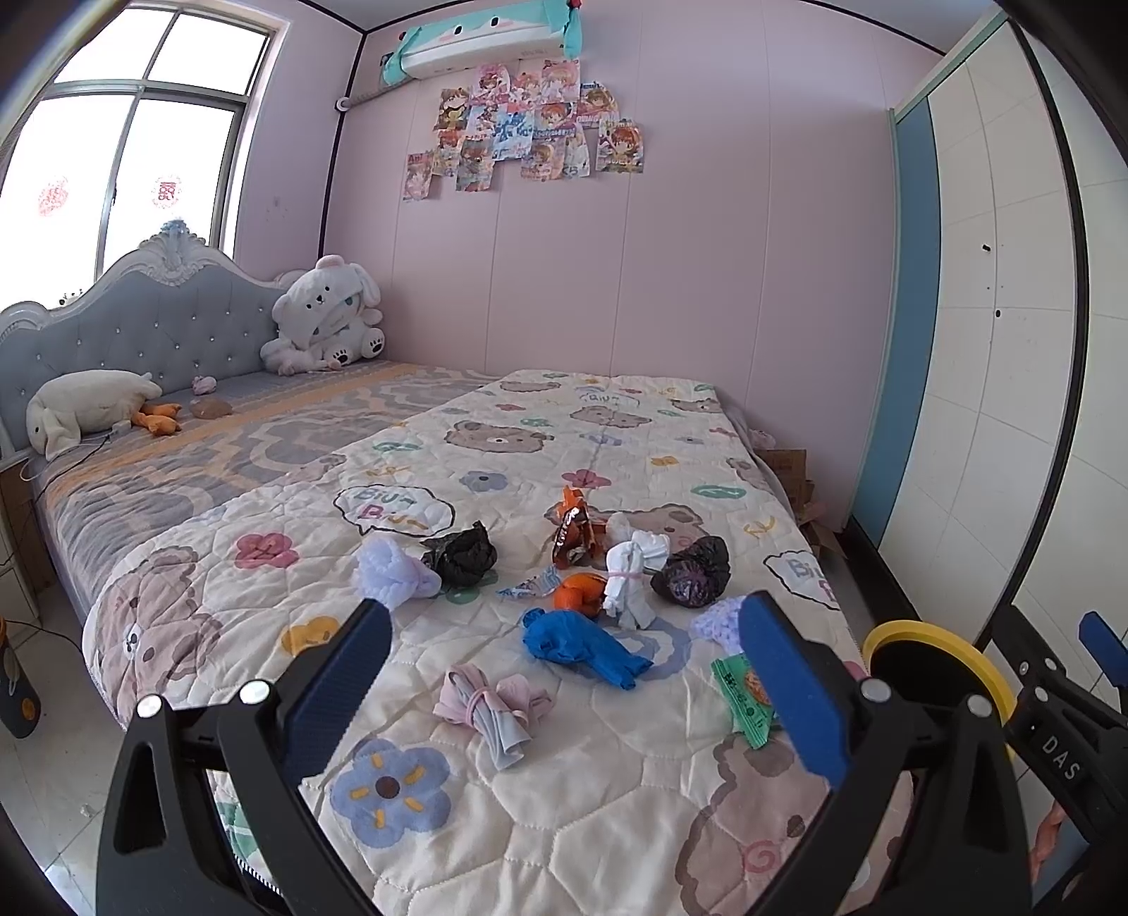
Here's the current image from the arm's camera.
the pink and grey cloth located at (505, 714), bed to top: 0.034 meters
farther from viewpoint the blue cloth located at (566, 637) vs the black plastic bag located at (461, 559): The black plastic bag
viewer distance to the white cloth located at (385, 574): 0.349 meters
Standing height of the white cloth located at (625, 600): 0.059 meters
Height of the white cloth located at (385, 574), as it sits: 0.055 meters
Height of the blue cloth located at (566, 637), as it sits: 0.026 meters
